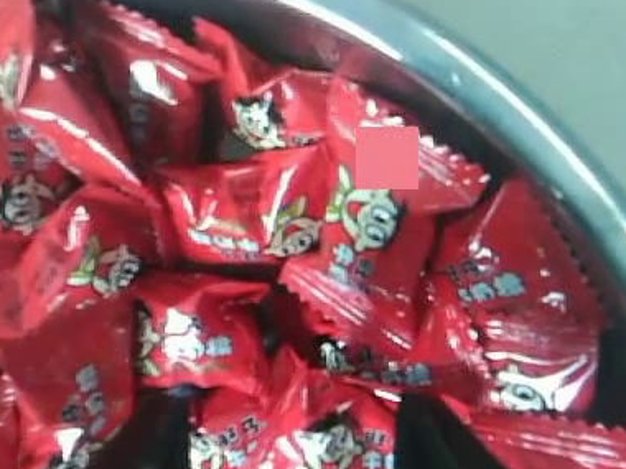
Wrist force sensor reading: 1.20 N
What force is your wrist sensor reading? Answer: 1.20 N
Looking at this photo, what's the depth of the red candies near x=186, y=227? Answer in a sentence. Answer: The red candies near x=186, y=227 are at a depth of 155 mm.
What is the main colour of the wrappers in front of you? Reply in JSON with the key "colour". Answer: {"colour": "red"}
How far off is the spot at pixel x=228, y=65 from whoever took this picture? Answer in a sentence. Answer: The camera sees the spot at pixel x=228, y=65 at a depth of 142 mm.
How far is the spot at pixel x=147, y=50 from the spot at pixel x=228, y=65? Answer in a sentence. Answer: The segment joining the spot at pixel x=147, y=50 and the spot at pixel x=228, y=65 has a length of 15 mm.
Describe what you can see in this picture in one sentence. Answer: A shiny metal container holds a pile of small, wrapped items that look like candies, with cartoon faces and writing printed on their wrappers.
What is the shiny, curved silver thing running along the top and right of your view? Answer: It is the rim of a round metal container.
